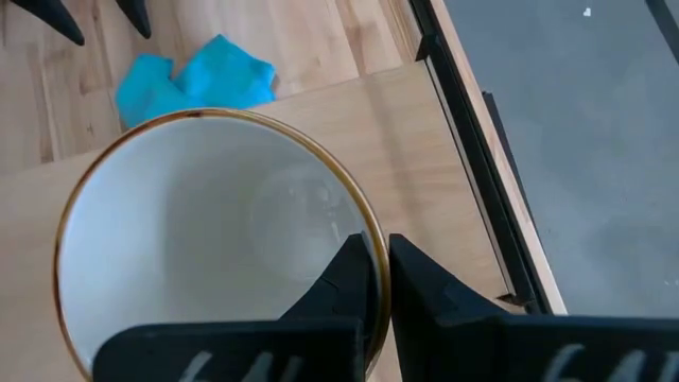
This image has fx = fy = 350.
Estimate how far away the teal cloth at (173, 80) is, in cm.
42.9
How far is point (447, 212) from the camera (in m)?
0.262
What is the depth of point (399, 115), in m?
0.274
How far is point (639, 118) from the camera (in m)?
1.335
